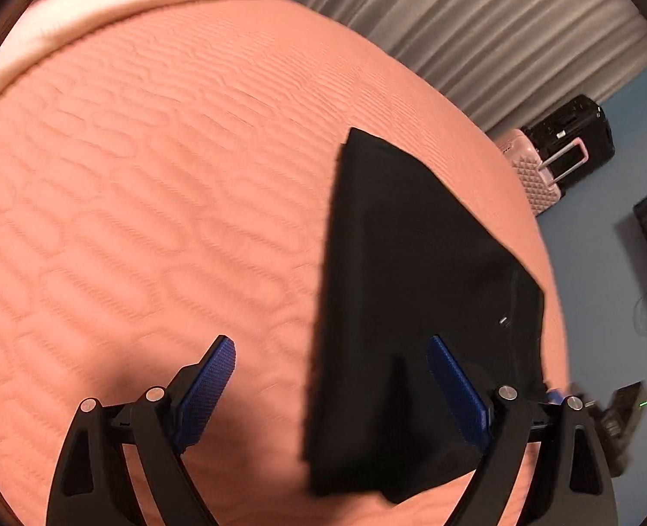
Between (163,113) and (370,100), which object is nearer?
(163,113)

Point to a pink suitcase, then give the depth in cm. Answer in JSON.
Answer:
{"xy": [533, 170], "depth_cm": 94.1}

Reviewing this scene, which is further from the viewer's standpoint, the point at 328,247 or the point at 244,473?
the point at 328,247

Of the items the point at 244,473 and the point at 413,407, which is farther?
the point at 413,407

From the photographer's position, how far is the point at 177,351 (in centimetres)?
9.8

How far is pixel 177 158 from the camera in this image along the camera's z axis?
5.09 inches

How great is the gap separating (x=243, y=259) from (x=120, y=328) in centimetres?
7.0

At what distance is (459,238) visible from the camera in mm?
238

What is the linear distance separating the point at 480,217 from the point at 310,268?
0.29 m

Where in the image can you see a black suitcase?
(574,133)

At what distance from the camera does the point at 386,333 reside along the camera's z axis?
0.15 meters

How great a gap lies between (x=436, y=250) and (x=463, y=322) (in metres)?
0.07

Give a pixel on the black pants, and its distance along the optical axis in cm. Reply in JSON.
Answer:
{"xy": [408, 279], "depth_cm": 17.7}

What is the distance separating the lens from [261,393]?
11.0 cm

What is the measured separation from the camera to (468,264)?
0.23 m

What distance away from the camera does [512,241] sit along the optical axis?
375mm

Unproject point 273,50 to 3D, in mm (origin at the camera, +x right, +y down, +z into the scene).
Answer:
(-58, -240, 229)

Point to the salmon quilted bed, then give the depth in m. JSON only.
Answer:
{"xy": [157, 192], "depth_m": 0.117}

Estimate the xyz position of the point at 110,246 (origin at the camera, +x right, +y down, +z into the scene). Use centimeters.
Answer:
(-10.0, -0.8, 9.5)

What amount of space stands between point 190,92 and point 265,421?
0.21 metres

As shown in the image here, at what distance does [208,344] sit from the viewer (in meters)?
0.11
